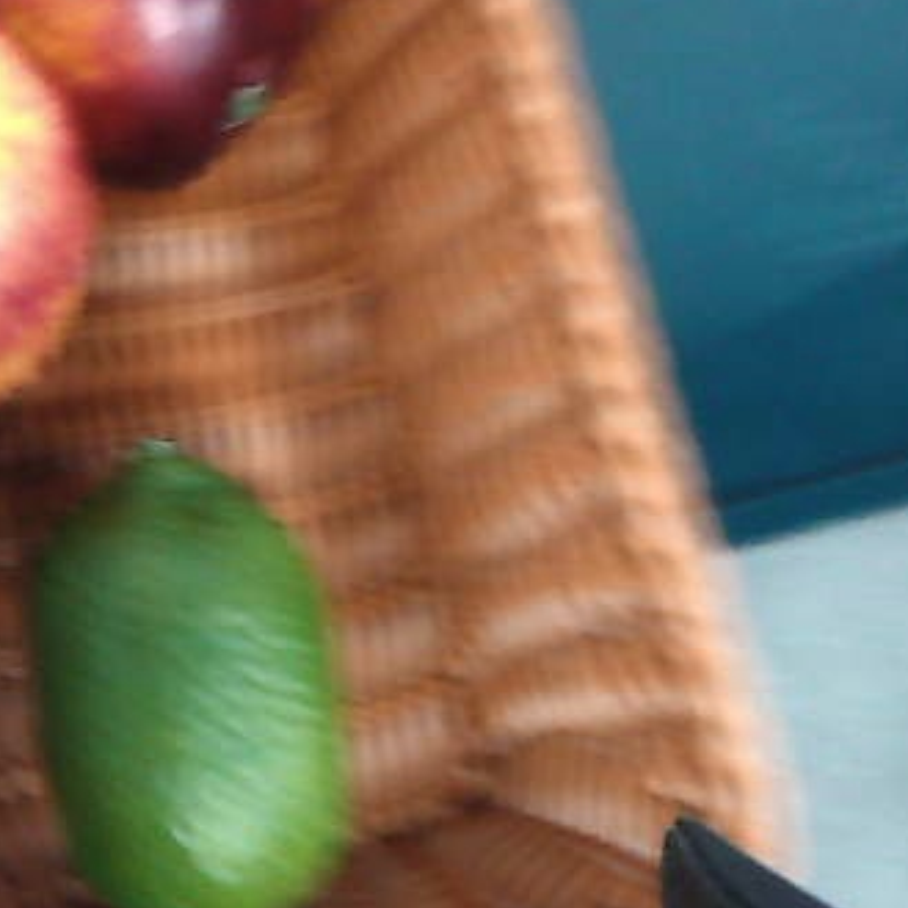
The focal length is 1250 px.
- Check whether the basket seen at column 509, row 564 lies right of the TCP. Return JSON.
- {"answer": true}
- To get my fingers lined up with the avocado seen at column 191, row 699, which way and how far do I move sideways? Answer in millimetres. Return JSON. Use signs: + is right.
- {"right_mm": -20}
- If the end effector travels 160 mm straight along where it's pointed, does it stop short of the avocado seen at column 191, row 699? Return JSON.
- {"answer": false}
